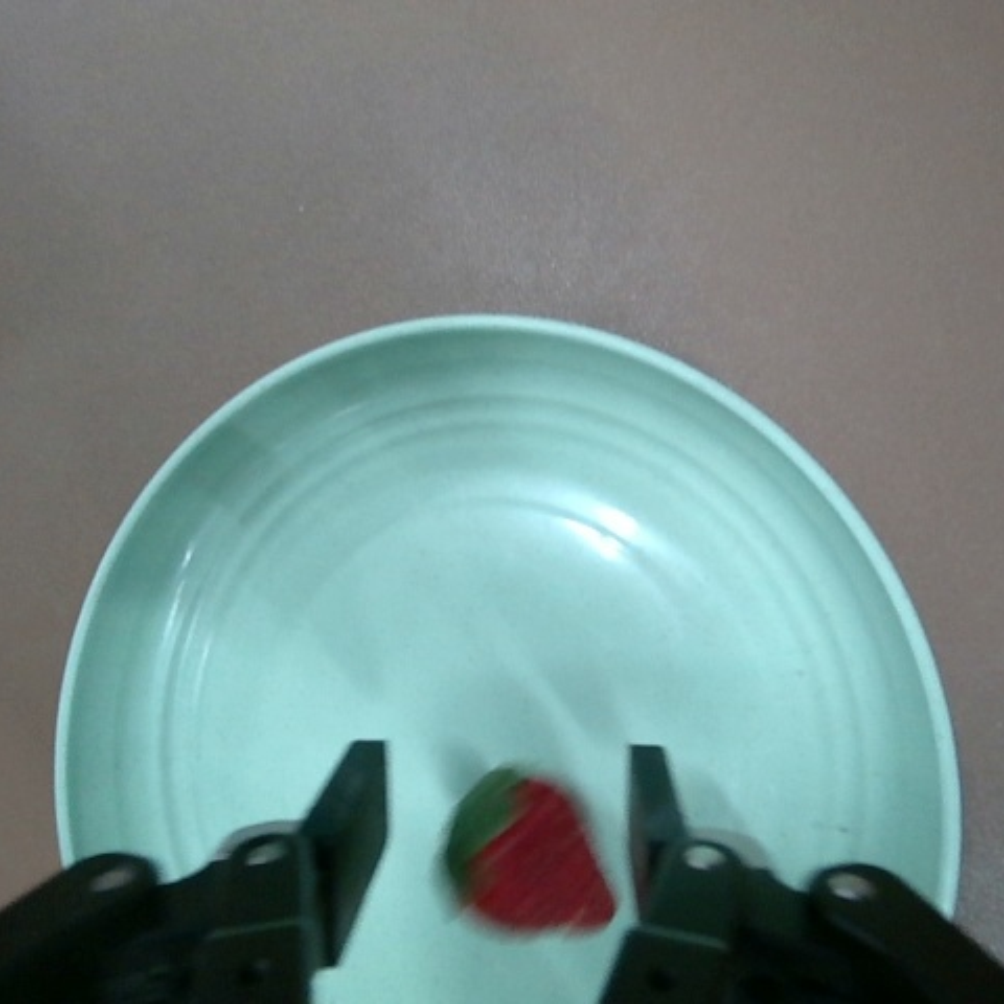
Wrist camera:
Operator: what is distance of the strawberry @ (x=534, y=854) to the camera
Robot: ~16.8 cm
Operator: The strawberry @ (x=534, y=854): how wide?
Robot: ~3.0 cm
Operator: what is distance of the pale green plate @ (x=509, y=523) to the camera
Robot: ~19.5 cm
